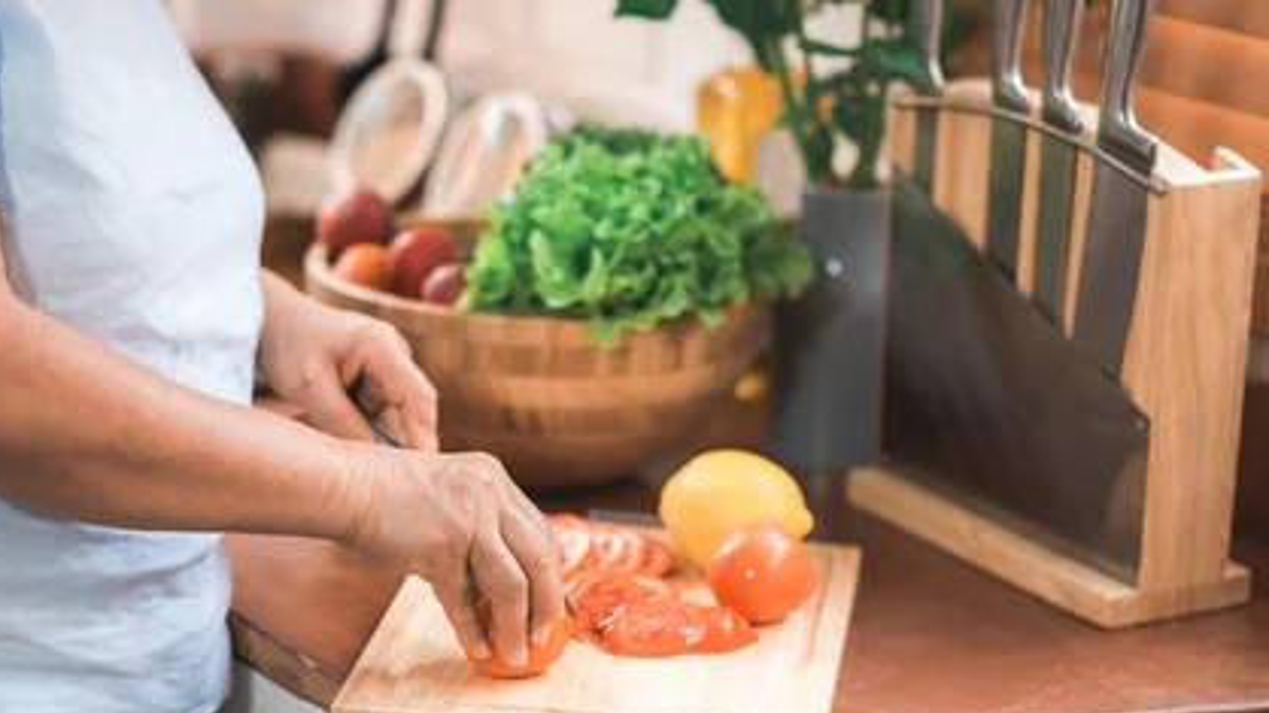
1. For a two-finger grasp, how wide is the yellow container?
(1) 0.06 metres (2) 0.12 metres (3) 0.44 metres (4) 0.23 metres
(1)
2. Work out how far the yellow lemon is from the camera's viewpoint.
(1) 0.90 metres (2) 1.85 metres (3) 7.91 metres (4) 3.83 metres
(2)
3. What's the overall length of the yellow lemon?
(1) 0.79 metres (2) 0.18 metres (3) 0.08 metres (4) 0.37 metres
(3)
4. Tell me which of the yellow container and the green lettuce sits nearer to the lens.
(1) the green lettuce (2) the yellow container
(1)
